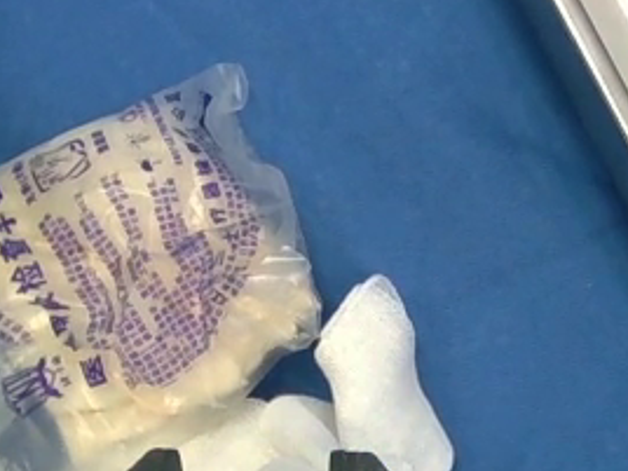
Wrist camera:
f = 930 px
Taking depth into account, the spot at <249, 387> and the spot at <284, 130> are 73 millimetres apart.
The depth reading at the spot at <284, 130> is 253 millimetres.
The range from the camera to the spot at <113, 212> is 219 millimetres.
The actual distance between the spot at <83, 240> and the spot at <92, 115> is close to 52 millimetres.
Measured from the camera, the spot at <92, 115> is 257 millimetres away.
